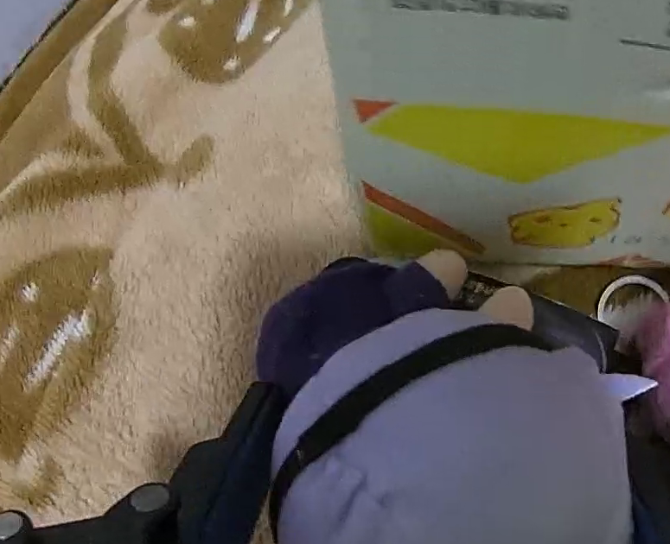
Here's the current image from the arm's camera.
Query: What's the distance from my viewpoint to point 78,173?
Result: 8.4 inches
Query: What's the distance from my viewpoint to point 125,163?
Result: 8.2 inches
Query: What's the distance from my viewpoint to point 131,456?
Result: 6.0 inches
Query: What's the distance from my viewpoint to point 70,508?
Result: 5.8 inches
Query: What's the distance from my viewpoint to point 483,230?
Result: 5.3 inches
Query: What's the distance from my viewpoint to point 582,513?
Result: 2.7 inches
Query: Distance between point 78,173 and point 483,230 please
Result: 6.9 inches
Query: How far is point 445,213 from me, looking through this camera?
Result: 5.0 inches
